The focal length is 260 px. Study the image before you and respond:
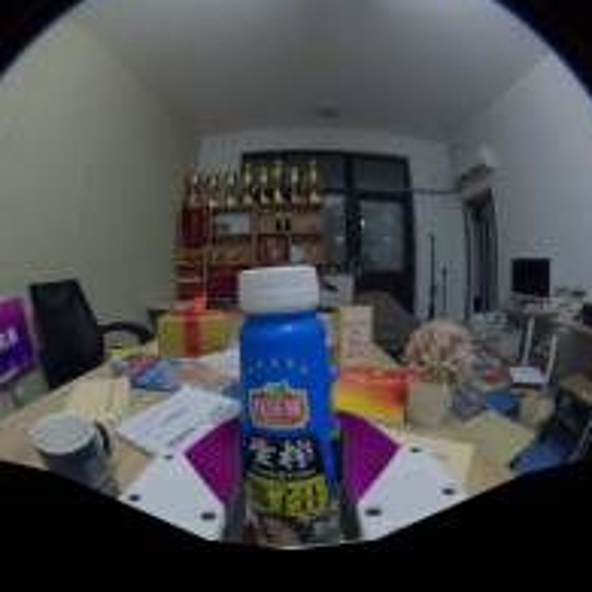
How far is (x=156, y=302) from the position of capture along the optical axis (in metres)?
2.692

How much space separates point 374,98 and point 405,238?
6.358 feet

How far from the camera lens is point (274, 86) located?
2.184m

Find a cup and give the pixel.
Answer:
(77,450)

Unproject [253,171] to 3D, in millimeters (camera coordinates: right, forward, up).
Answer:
(-573, 3318, 1708)

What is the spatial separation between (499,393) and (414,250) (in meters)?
2.467

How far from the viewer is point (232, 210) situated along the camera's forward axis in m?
3.217

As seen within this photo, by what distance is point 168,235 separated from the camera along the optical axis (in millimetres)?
2869

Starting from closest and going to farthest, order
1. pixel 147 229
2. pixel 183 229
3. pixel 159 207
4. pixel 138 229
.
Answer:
pixel 138 229, pixel 147 229, pixel 159 207, pixel 183 229

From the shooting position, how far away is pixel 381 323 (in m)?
2.508

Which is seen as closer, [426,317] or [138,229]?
[138,229]

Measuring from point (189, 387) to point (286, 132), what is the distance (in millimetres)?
3748

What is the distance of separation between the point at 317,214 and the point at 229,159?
4.977 ft

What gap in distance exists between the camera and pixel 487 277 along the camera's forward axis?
287.2 centimetres

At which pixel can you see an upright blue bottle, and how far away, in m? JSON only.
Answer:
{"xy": [286, 396], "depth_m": 0.097}

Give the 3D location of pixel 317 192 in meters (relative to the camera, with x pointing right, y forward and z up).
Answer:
(0.264, 3.115, 1.282)

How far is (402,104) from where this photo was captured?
2346 mm

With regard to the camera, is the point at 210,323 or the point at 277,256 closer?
the point at 210,323

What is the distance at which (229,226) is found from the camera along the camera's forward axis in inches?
127.55
